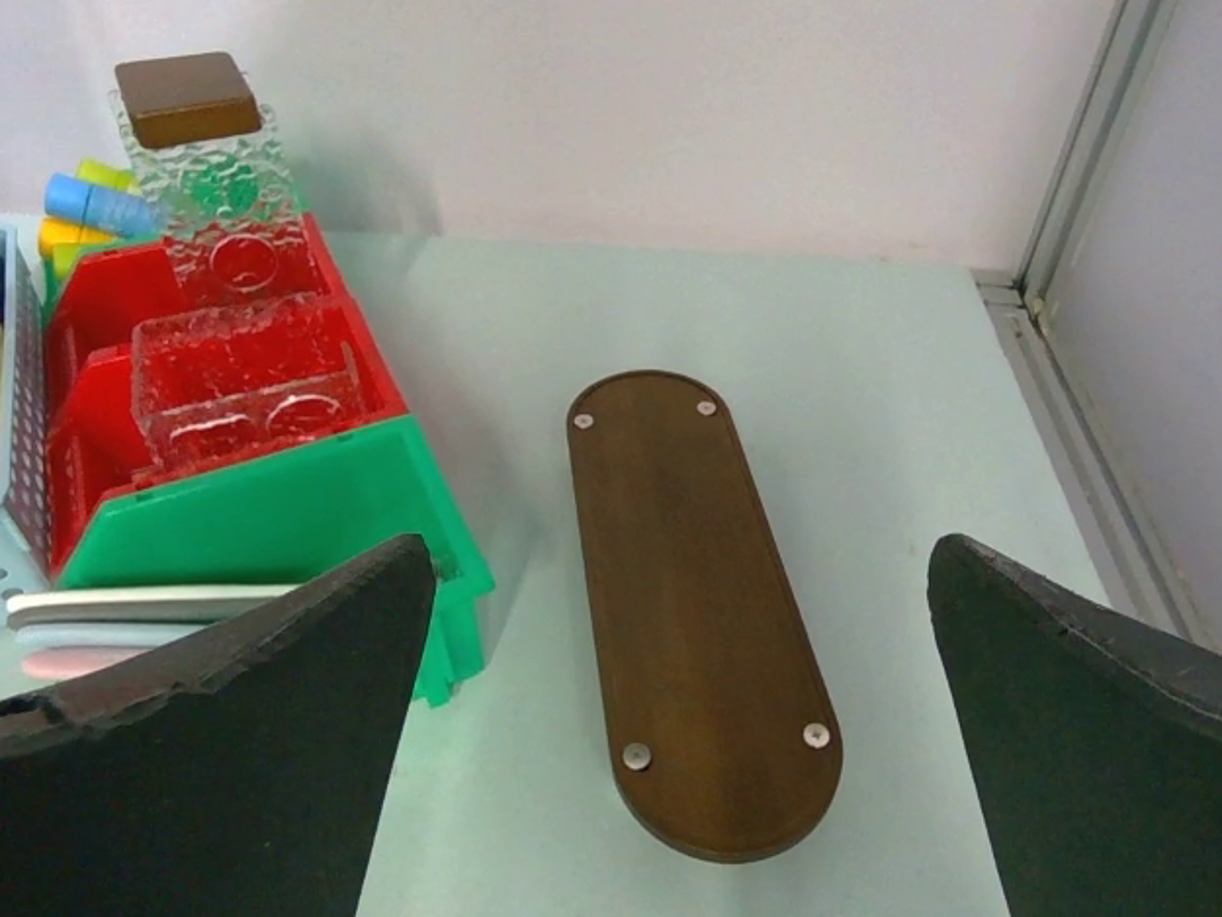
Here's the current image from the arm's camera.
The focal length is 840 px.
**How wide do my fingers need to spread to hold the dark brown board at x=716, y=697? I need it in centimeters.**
10.3

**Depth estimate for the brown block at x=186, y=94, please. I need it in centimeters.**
44.8

